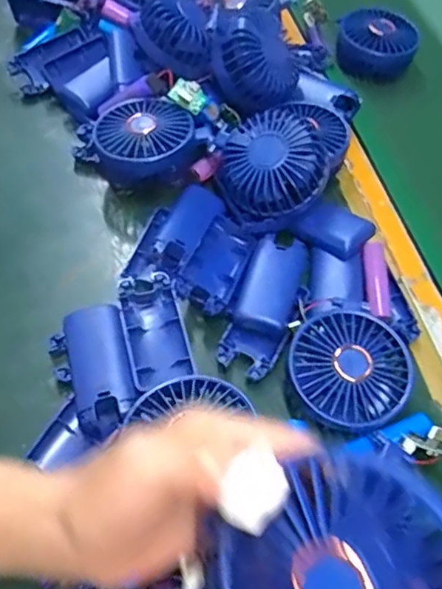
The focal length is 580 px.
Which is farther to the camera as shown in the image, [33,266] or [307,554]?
[33,266]

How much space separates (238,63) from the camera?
52.7 centimetres

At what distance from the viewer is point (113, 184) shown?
54.6cm

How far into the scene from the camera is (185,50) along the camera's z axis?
54.9cm

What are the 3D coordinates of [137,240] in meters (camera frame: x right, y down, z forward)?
(-0.072, -0.047, 0.495)

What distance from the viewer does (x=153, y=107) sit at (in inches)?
20.78

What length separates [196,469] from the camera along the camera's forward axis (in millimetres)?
193

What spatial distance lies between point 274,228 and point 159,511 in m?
0.312

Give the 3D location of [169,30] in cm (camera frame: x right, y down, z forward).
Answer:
(-4.9, -25.1, 55.3)

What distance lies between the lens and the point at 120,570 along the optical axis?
0.235 m

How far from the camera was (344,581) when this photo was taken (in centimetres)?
18.4

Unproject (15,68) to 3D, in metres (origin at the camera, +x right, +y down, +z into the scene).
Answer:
(-0.217, -0.238, 0.609)

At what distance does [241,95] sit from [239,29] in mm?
55

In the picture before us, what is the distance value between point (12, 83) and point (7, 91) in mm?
12

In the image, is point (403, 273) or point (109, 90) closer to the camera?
point (403, 273)

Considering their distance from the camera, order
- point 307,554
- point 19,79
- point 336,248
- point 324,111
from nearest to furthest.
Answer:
point 307,554 → point 336,248 → point 324,111 → point 19,79

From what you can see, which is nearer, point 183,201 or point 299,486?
point 299,486

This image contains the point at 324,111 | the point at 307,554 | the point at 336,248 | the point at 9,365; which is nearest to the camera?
the point at 307,554

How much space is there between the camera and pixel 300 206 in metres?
0.485

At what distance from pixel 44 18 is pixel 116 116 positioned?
0.239 meters

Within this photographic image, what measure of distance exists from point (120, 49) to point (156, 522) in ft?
1.655

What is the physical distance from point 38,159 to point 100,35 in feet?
0.539

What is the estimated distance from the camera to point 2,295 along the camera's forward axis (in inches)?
18.62
